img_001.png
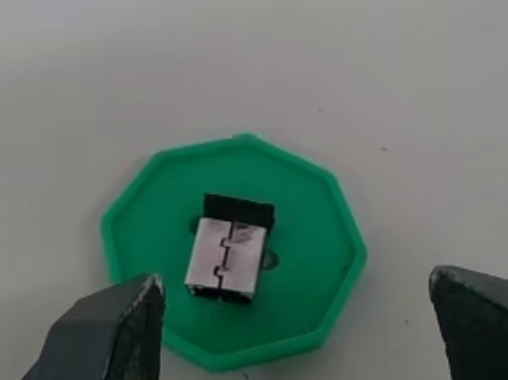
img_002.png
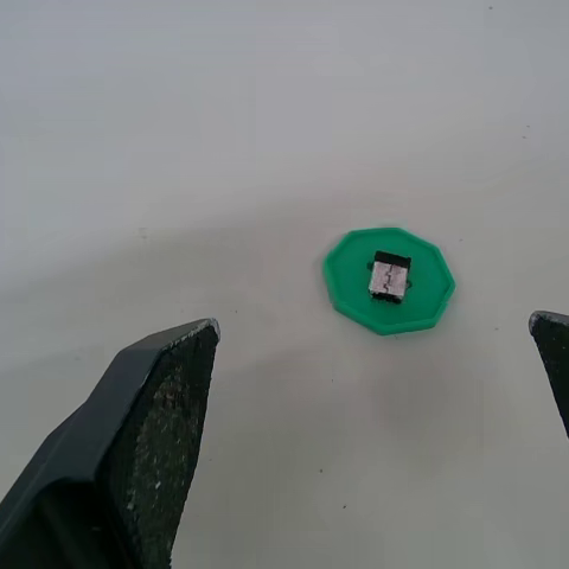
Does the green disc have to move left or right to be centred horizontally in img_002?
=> Left
